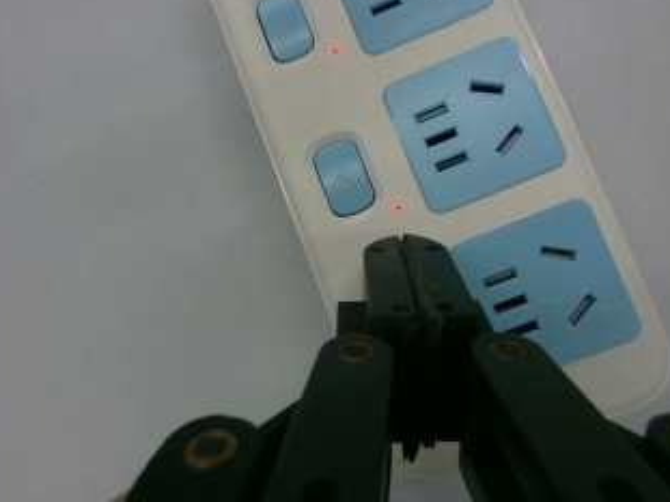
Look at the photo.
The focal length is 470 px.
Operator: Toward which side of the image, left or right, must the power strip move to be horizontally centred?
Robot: Left.
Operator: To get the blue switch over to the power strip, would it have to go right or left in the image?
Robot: Right.
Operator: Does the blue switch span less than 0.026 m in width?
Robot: Yes.
